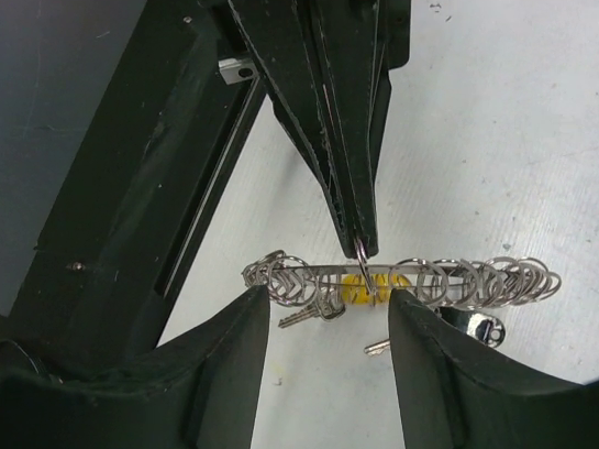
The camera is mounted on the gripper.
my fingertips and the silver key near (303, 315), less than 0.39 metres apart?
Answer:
yes
